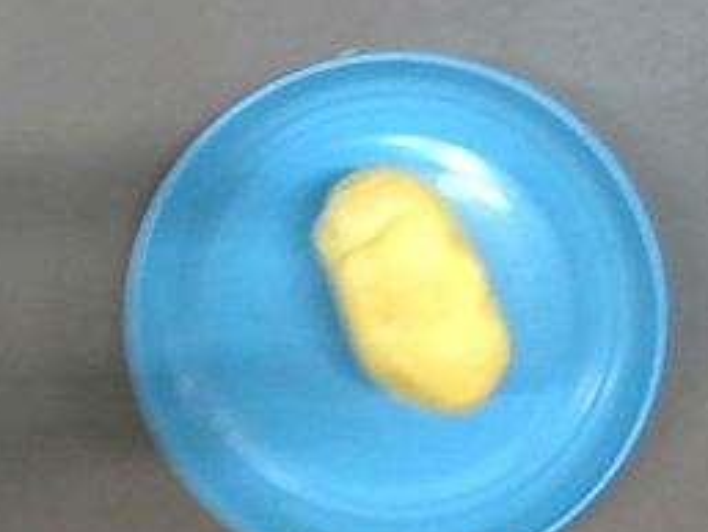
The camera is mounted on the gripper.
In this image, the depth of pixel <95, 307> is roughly 420 millimeters.
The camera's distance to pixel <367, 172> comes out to 368 millimeters.
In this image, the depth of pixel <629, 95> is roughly 398 millimeters.
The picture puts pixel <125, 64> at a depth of 406 millimeters.
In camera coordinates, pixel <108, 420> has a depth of 426 millimeters.
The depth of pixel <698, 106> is 397 millimeters.
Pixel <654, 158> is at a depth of 401 millimeters.
